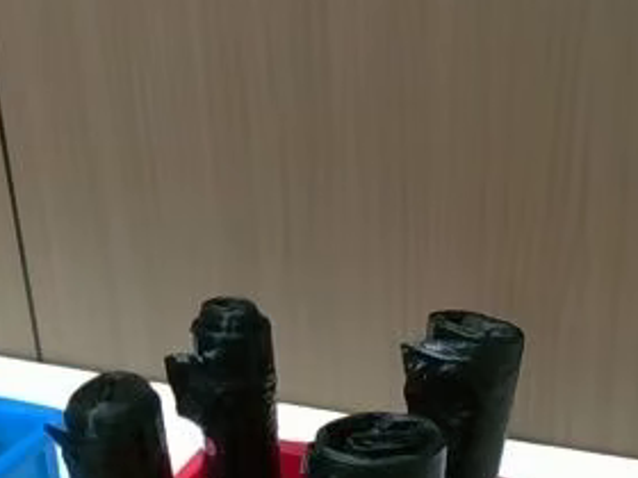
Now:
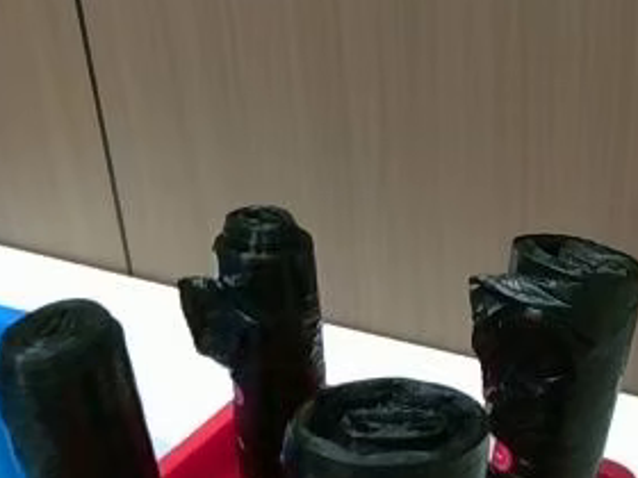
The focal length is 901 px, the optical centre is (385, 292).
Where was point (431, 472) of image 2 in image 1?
[415, 468]
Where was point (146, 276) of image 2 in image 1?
[56, 361]
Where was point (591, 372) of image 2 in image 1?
[491, 407]
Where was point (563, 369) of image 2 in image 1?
[472, 407]
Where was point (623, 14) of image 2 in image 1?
[479, 141]
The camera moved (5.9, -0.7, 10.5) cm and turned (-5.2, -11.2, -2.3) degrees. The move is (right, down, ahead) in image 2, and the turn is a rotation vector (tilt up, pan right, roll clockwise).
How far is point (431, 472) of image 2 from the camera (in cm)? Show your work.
In image 1: (415, 468)
Lens distortion: small
With the camera's turn undone = (415, 468) rotated by (5.2, 11.2, 2.3) degrees = (588, 392)
Shift in x = 588 - 431 = 157 px
Pixels from centre = 588 - 385 = 203 px
Depth = (focal length · move right - pixels from centre · move ahead) / shift = (901 · 5.9 - 203 · 10.5) / 157 = (5315.9 - 2131.5) / 157 = 3184.4 / 157 = 20.3 cm
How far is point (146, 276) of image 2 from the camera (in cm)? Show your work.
In image 1: (56, 361)
Lens distortion: small
With the camera's turn undone = (56, 361) rotated by (5.2, 11.2, 2.3) degrees = (244, 268)
Shift in x = 244 - 146 = 98 px
Pixels from centre = 244 - 385 = -141 px
Depth = (focal length · move right - pixels from centre · move ahead) / shift = (901 · 5.9 - (-141) · 10.5) / 98 = (5315.9 - (-1480.5)) / 98 = 6796.4 / 98 = 69.4 cm
